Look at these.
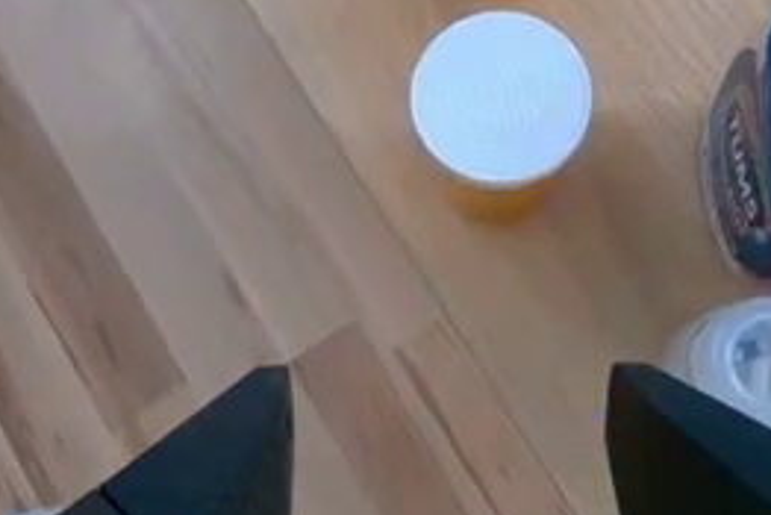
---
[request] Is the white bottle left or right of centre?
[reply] right
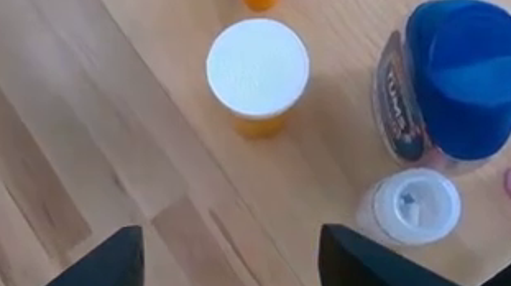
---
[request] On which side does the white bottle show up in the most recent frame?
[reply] right
